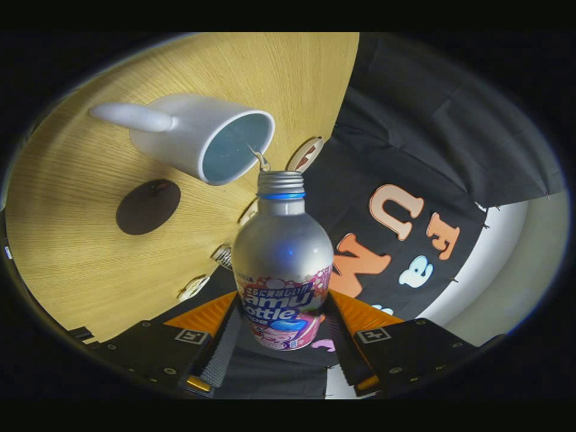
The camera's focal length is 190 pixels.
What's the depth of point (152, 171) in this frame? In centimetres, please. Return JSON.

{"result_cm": 17.2}

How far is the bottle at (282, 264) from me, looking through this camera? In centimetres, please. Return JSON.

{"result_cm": 10.2}

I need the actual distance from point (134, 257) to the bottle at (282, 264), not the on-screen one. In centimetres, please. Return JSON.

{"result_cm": 26.1}

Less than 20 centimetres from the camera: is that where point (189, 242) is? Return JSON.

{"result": false}

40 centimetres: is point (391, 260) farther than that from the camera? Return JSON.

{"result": true}

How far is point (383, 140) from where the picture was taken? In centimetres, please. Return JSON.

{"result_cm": 84.5}

